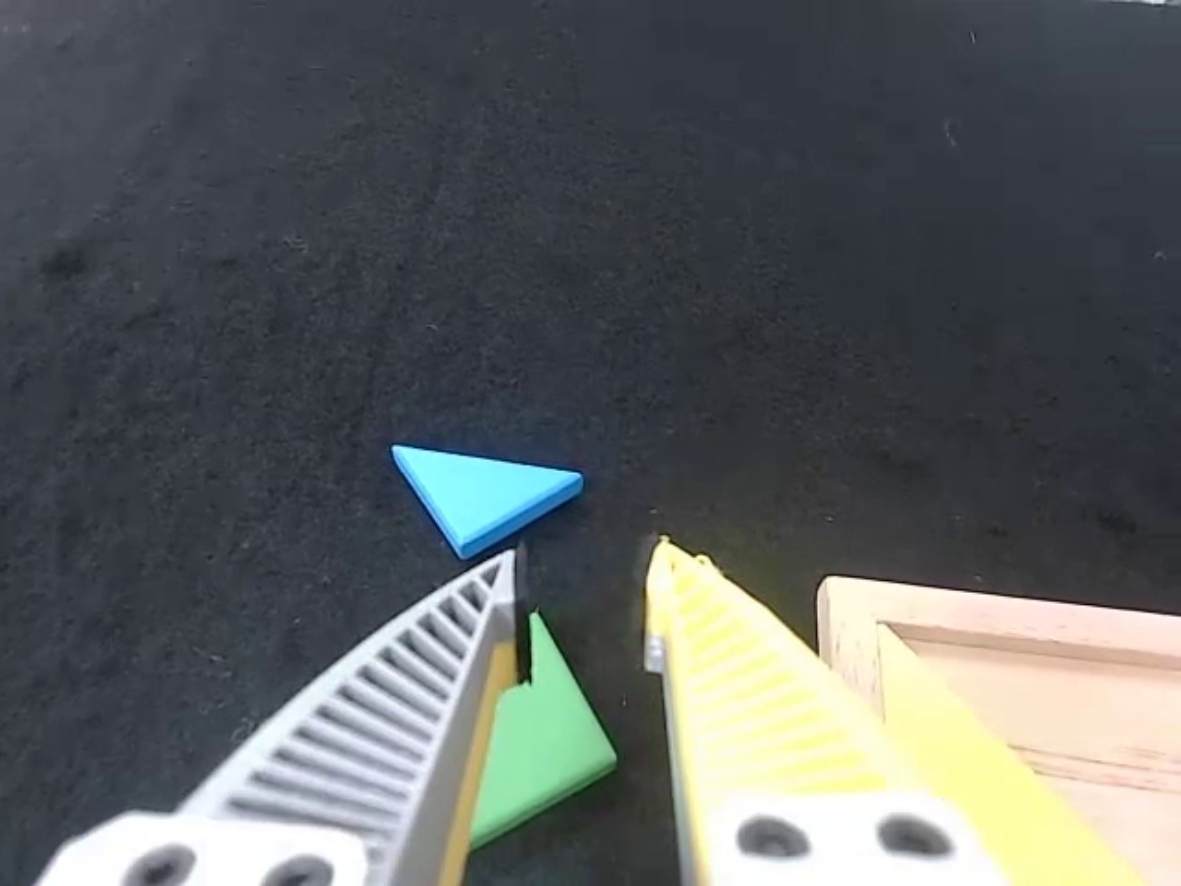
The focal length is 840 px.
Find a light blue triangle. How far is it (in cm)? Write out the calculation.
Pixel: (484, 495)
Edge pixels: (474, 556), (489, 457)
Size in pixels = sqrt((489 - 474)^2 + (556 - 457)^2) = 100 px
Real size ≈ 2.1 cm
Depth = focal length * real size / size in pixels = 840 * 2.1 / 100 = 17.6 cm
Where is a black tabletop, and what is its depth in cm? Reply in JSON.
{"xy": [739, 222], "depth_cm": 23.1}
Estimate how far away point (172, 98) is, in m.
0.26
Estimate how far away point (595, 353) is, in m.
0.20
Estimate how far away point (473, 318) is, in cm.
20.9
